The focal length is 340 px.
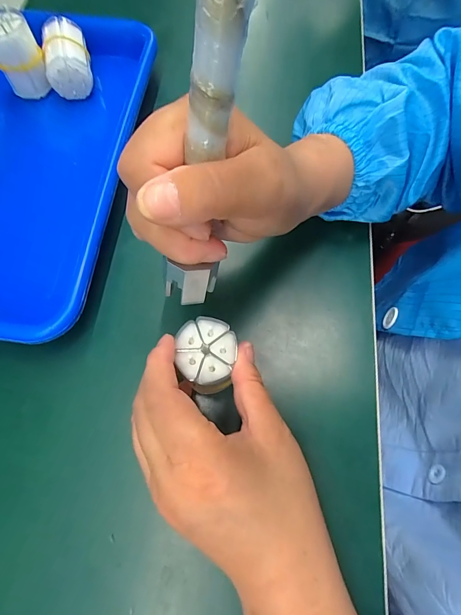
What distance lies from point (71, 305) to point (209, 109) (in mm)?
171

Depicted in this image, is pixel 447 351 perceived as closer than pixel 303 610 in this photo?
No

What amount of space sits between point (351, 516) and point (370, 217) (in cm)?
22.0

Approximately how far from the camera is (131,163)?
13.4 cm

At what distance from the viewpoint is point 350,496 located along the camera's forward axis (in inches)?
9.01

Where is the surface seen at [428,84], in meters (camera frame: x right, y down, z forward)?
(0.145, -0.163, 0.247)

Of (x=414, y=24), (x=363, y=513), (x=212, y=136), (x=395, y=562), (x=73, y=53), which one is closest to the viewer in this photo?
(x=212, y=136)

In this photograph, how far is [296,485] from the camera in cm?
16.3

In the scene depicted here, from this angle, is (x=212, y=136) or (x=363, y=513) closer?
(x=212, y=136)

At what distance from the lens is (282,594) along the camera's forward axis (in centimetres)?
15.2

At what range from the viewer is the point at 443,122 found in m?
0.25

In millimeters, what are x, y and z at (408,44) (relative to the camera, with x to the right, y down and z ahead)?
(359, -529, 678)

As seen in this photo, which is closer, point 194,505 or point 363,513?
point 194,505

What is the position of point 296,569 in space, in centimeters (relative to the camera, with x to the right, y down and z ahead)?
(3.0, 11.8, 15.2)

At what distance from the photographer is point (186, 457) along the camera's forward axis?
0.15 meters

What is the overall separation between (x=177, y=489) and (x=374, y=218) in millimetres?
241

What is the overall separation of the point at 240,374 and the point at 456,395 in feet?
0.42

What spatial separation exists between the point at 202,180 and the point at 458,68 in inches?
8.99

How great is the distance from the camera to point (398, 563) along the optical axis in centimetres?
20.0

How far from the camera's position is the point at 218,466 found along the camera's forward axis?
14.8cm

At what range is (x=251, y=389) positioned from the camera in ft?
0.63

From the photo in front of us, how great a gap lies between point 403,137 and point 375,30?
26.67 inches

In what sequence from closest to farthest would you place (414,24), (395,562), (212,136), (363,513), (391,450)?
(212,136) < (395,562) < (363,513) < (391,450) < (414,24)
